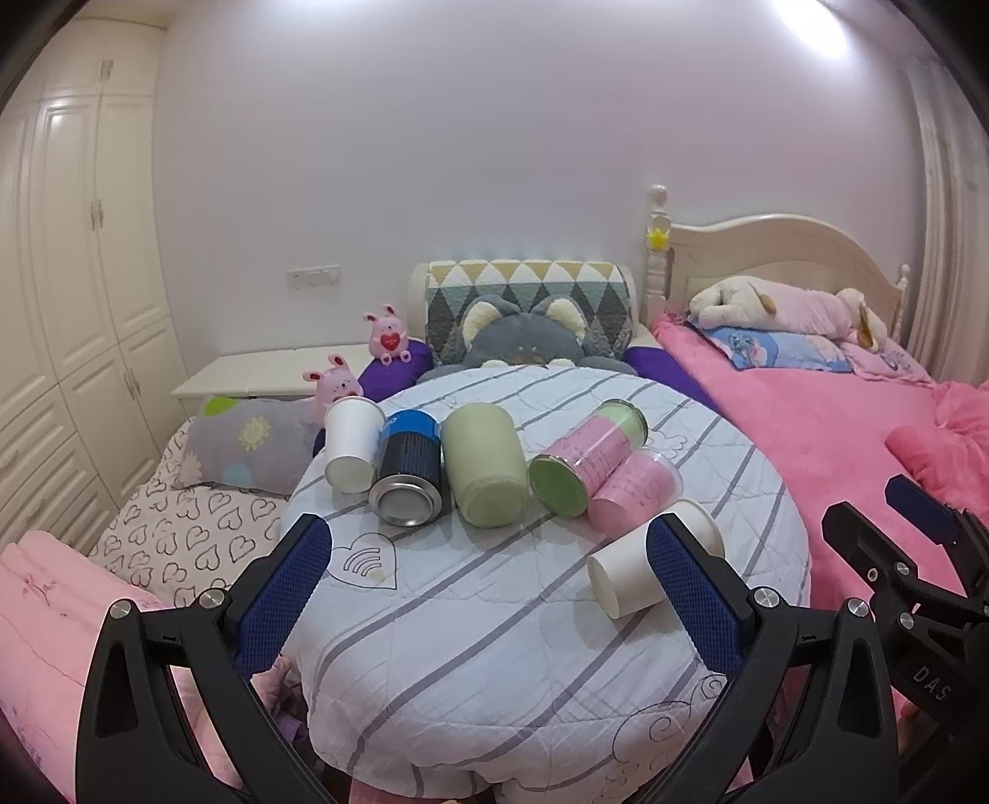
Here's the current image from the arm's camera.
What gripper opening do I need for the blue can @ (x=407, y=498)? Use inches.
The blue can @ (x=407, y=498): about 2.2 in.
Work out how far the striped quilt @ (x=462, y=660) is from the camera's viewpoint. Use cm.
Somewhere near 21.4 cm.
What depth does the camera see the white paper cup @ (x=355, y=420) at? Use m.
I'd estimate 0.373 m.
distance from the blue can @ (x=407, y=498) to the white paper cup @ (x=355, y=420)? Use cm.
About 11.3 cm.
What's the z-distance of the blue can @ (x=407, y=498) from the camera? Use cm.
30.8 cm from the camera.
